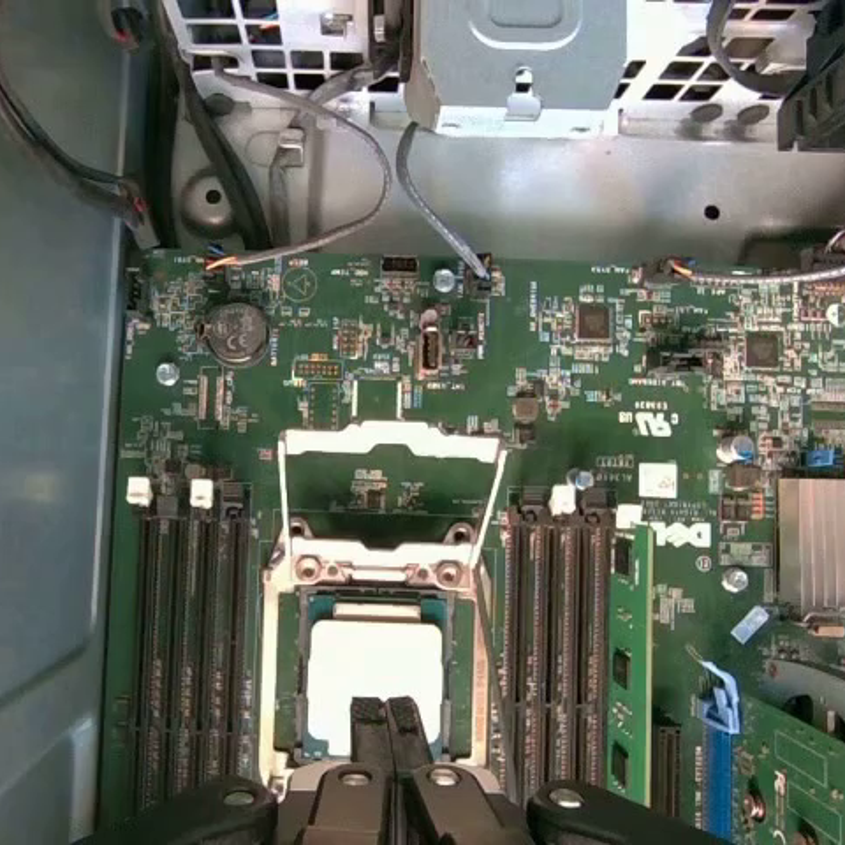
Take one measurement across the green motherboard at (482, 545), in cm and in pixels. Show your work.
Physical size ≈ 23.3 cm
Opposite edges: (112, 535), (825, 556)
Apparent size = √((825 − 112)² + (556 − 535)²) = 713 px
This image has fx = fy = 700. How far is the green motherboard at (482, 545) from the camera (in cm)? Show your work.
Distance from the camera = focal length × physical size ÷ apparent size = 700 × 23.3 ÷ 713 = 22.9 cm
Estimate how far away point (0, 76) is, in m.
0.15
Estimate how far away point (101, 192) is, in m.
0.19
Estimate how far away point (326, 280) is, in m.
0.24
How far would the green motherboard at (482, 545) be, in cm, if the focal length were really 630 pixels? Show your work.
Distance from the camera = focal length × physical size ÷ apparent size = 630 × 23.3 ÷ 713 = 20.6 cm
